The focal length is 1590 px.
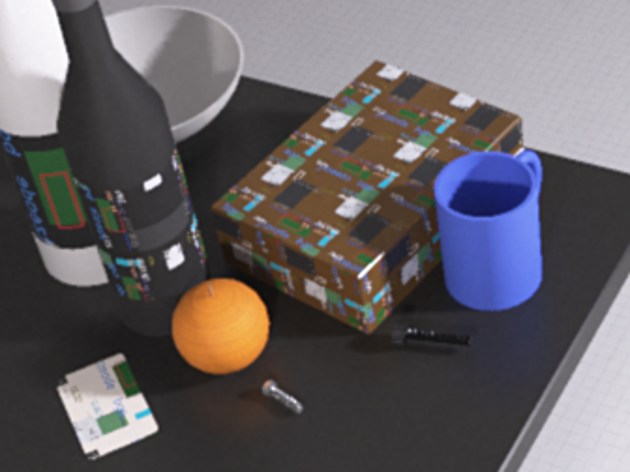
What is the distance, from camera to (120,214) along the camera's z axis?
3.684ft

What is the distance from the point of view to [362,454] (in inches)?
43.29

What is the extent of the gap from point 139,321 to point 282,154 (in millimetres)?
172

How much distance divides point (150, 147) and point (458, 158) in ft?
0.826

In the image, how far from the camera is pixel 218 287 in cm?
114.8

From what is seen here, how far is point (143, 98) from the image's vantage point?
1.088 meters

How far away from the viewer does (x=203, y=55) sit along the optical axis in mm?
1423

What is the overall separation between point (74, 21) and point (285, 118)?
1.195ft

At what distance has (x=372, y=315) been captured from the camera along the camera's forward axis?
46.17 inches

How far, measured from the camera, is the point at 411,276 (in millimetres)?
1198

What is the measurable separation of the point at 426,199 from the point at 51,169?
0.277 metres

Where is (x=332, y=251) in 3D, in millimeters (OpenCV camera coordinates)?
(13, 12, 1161)

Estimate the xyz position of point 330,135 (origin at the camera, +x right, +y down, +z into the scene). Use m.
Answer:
(0.013, -0.079, 1.255)

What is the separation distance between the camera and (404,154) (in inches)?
48.31

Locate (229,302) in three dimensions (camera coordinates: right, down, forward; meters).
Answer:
(-0.061, 0.048, 1.137)

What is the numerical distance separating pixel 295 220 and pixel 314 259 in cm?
4.3

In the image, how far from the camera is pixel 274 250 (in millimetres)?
1193
